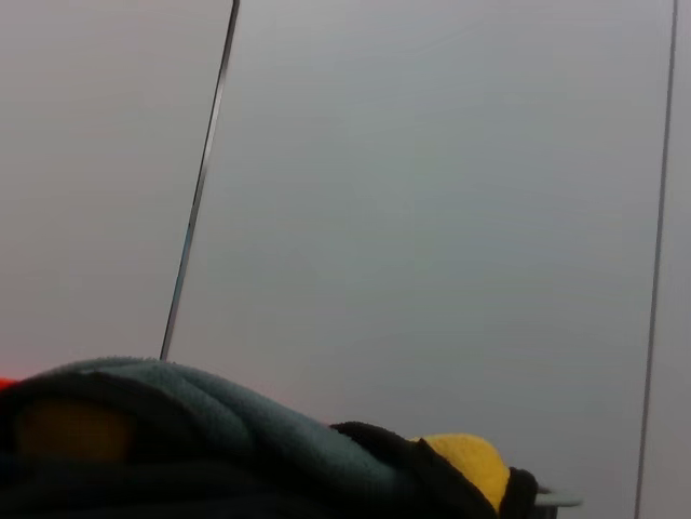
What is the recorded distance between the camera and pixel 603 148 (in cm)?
54.6

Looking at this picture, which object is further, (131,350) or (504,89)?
(504,89)

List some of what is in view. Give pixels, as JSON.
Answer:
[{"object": "towel", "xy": [206, 406]}]

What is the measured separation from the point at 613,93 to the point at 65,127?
42.4 centimetres

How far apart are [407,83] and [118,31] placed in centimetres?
19.5

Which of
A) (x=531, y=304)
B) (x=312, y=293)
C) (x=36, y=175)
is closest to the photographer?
(x=36, y=175)

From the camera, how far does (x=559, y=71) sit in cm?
52.5

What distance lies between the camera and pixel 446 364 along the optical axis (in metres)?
0.479

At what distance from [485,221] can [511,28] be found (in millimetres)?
149

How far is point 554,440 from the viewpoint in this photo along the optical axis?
1.692 ft

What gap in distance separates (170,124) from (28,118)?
0.253 ft

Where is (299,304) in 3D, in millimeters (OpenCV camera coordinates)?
(-26, 28, 433)

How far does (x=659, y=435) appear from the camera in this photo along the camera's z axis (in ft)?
1.850

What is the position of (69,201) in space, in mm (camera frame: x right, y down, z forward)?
(-153, -35, 378)

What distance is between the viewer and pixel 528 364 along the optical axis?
1.672 feet

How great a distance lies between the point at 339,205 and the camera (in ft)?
1.464

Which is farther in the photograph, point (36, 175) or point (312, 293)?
point (312, 293)

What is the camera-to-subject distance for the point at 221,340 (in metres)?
0.412
